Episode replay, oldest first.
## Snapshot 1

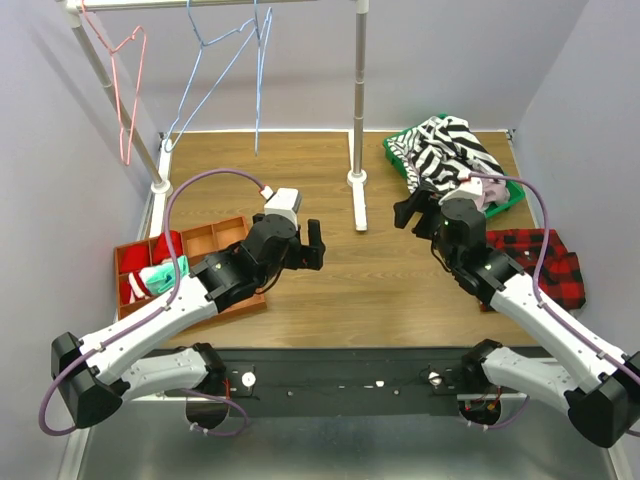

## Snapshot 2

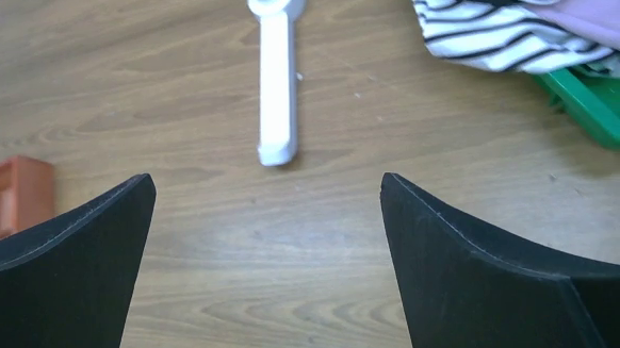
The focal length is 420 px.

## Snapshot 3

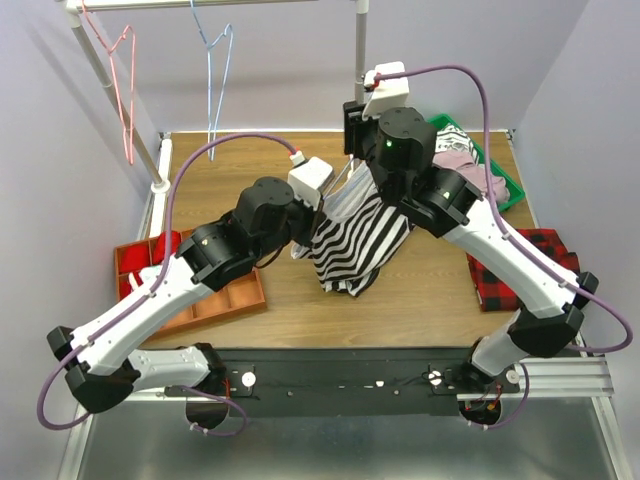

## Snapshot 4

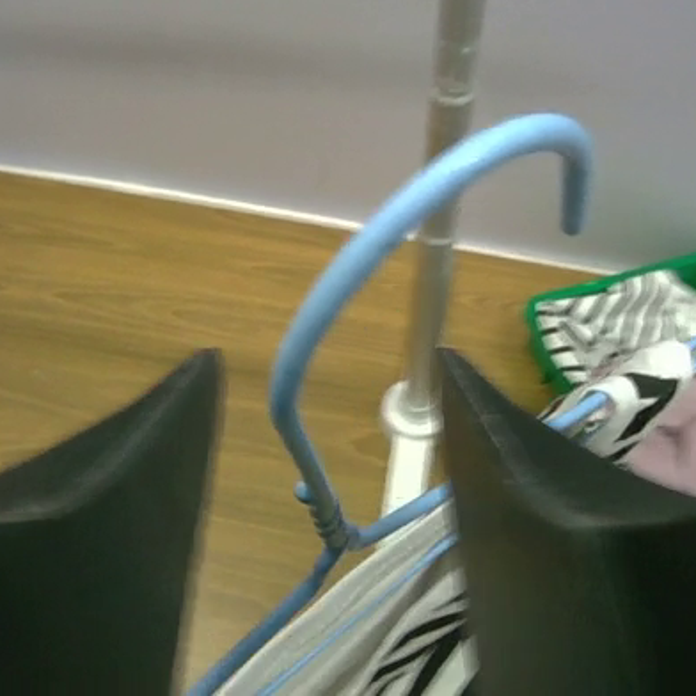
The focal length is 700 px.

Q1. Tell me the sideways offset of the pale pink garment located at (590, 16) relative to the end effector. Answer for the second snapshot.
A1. The left/right gap between the gripper fingers and the pale pink garment located at (590, 16) measures 0.221 metres to the right.

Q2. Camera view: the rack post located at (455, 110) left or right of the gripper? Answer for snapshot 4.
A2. The rack post located at (455, 110) lies to the gripper's right.

